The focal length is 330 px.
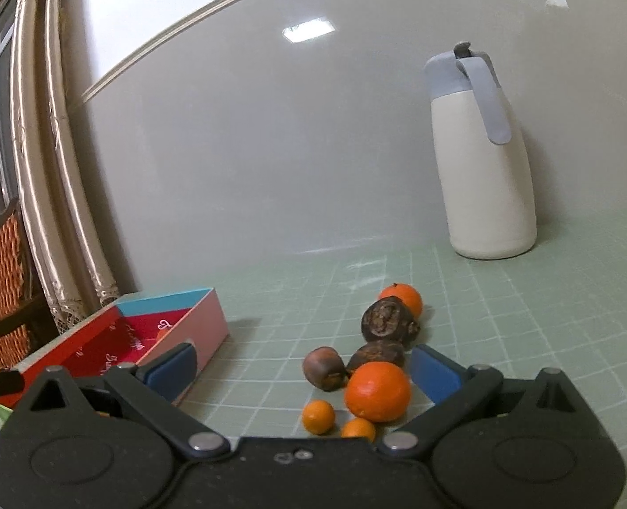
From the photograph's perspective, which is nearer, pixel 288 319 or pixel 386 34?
pixel 288 319

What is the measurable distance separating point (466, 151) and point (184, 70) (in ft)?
1.75

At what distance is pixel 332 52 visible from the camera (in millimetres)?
459

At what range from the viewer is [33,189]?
0.56 m

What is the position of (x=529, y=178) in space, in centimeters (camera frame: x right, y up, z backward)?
(26.8, 9.7, -33.6)

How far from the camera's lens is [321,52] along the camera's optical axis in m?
0.46

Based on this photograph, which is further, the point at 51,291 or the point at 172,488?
the point at 51,291

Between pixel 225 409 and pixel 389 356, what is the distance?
13.0 centimetres

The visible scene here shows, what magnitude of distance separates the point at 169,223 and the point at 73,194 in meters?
0.28

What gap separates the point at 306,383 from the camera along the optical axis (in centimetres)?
24.0

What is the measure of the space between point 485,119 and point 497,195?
95 millimetres

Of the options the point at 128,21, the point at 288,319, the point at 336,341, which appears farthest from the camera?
the point at 128,21

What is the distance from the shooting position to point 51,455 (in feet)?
0.12

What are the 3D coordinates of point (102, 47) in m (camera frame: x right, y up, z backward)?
(-0.540, 0.550, -0.594)

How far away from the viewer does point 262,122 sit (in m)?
0.53

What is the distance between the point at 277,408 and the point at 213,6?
67.2 centimetres

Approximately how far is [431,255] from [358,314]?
17.3 cm

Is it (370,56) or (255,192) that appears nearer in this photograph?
(370,56)

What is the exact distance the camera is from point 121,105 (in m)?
0.61

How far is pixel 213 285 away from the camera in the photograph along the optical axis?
57.0 centimetres

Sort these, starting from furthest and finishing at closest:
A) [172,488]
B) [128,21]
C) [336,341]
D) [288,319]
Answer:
1. [128,21]
2. [288,319]
3. [336,341]
4. [172,488]

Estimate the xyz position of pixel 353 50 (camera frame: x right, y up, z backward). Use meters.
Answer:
(0.066, 0.326, -0.448)

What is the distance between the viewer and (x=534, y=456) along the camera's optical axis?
0.140 ft
